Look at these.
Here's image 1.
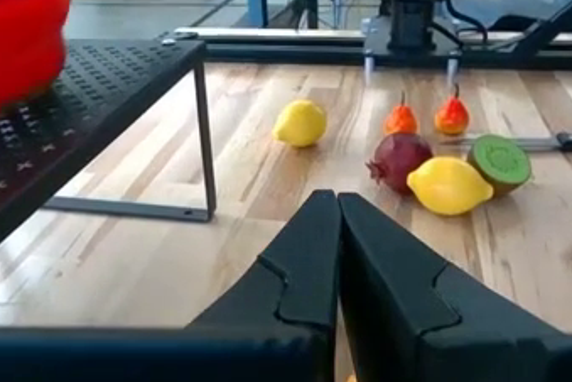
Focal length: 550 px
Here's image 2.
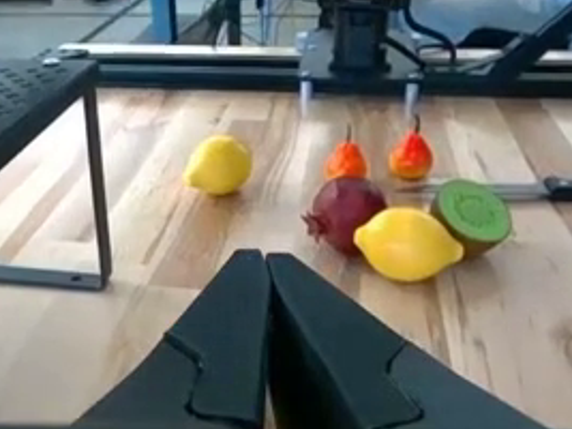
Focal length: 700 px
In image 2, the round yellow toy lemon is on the right.
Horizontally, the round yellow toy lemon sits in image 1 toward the right.
